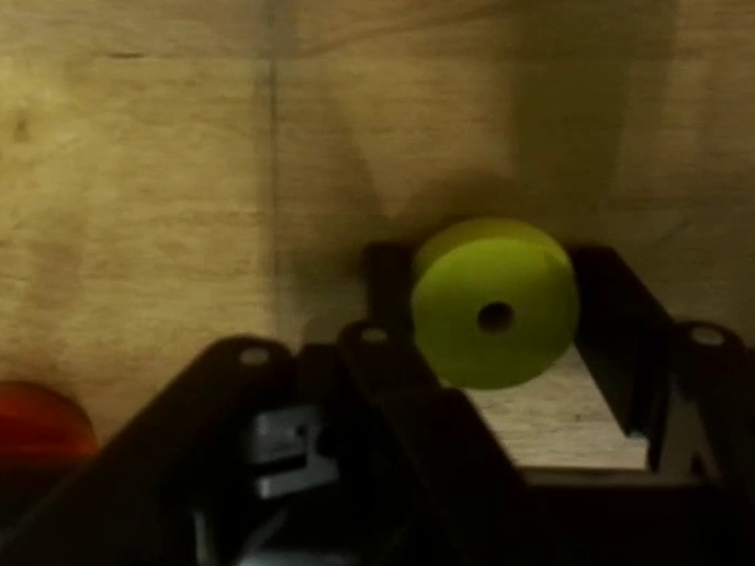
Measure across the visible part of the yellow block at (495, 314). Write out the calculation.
Real size ≈ 3.5 cm
Edges: (481, 217), (506, 387)
Size in the image = √((506 − 481)² + (387 − 217)²) = 172 px
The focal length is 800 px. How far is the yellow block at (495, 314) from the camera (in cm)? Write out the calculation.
Distance = focal length × real size / size in the image = 800 × 3.5 / 172 = 16.3 cm
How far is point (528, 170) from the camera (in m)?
0.162
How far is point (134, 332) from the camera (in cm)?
17.5
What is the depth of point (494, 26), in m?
0.151
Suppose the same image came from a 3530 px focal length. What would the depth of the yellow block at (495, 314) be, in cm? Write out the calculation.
Distance = focal length × real size / size in the image = 3530 × 3.5 / 172 = 71.8 cm
